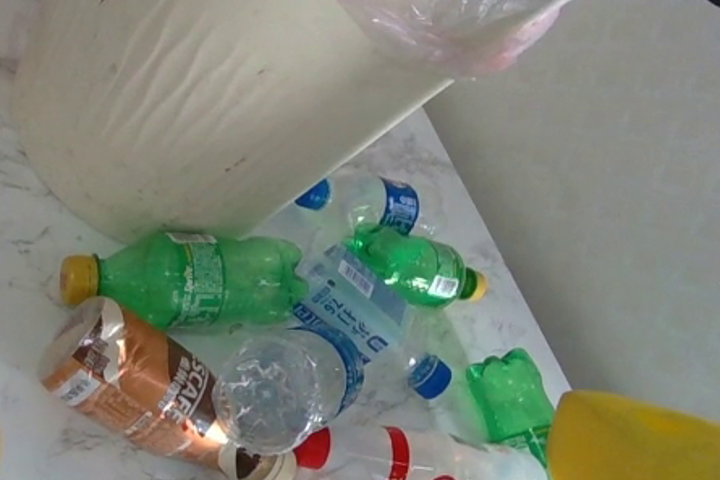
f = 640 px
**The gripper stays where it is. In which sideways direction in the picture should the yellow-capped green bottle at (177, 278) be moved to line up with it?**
right

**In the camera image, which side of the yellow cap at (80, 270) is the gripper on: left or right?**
right

